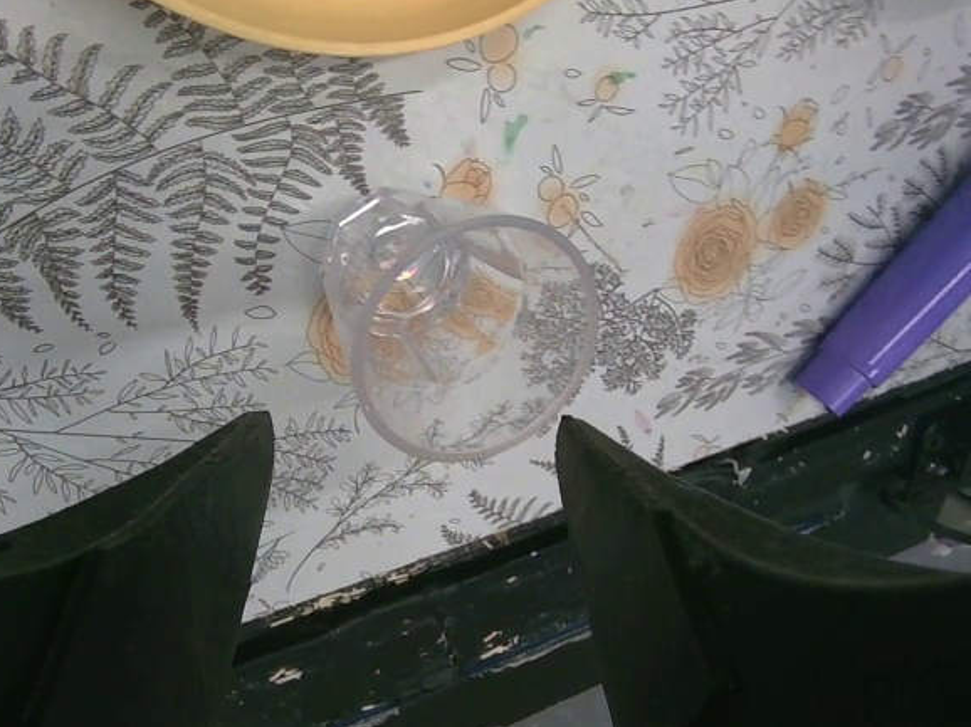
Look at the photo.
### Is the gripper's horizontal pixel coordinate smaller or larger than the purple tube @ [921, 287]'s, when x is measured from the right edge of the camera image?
larger

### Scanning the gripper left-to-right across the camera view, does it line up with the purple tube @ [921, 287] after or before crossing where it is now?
after

